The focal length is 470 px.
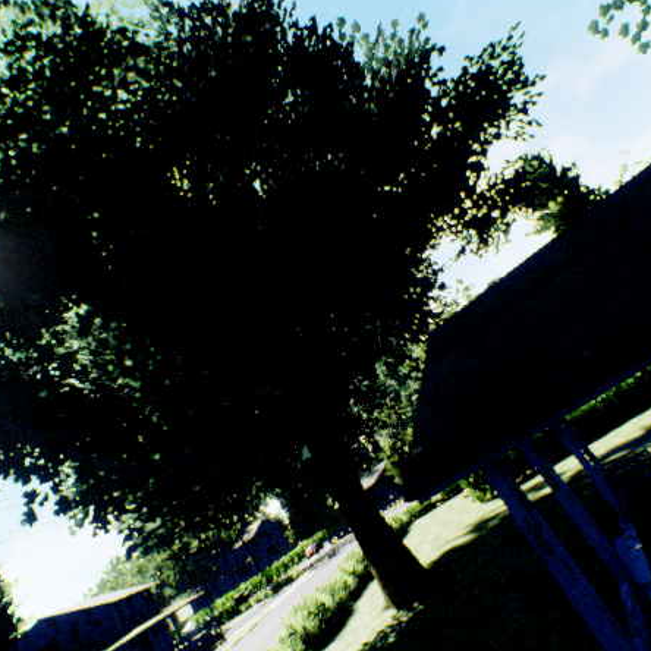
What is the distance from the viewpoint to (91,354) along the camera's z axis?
15.1 m

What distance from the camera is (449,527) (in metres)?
23.9

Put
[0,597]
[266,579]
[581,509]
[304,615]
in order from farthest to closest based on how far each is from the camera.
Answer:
[266,579], [0,597], [304,615], [581,509]

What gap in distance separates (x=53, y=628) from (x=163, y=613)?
31.1ft

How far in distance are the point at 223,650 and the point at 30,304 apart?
31.1 meters

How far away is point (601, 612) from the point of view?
3.93m

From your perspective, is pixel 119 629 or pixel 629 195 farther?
pixel 119 629

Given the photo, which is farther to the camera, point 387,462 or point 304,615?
point 387,462

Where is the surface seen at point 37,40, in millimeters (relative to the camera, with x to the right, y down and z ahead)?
(-7051, -6957, 12327)

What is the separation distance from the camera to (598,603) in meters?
3.97

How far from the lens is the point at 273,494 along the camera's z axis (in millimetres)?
23935

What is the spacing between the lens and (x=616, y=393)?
22.7m

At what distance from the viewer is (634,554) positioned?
8430mm

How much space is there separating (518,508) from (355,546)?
45562 mm

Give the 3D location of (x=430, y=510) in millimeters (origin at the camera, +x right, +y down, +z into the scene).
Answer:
(8253, 14504, 35256)

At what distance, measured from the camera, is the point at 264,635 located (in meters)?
27.4

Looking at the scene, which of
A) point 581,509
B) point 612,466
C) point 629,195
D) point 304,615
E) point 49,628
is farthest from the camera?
point 49,628

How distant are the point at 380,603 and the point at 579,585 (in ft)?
52.7

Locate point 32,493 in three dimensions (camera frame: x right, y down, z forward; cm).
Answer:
(-597, 348, 957)

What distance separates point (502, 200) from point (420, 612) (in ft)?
54.3

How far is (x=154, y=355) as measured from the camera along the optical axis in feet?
31.7

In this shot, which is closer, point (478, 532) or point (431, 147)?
point (478, 532)

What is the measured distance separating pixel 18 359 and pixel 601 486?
15.3 metres
